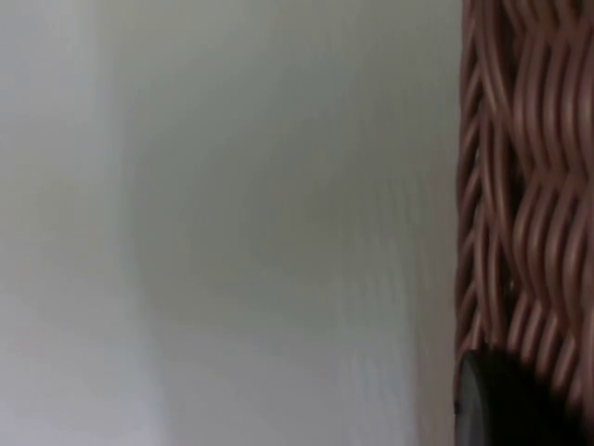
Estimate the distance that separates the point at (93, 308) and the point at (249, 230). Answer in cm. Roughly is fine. 4 centimetres
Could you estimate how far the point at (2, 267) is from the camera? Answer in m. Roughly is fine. 0.13 metres
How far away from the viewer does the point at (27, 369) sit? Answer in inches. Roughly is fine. 5 inches
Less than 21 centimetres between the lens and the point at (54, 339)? yes
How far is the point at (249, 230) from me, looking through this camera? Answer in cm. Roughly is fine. 16 centimetres
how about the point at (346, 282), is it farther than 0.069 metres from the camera yes
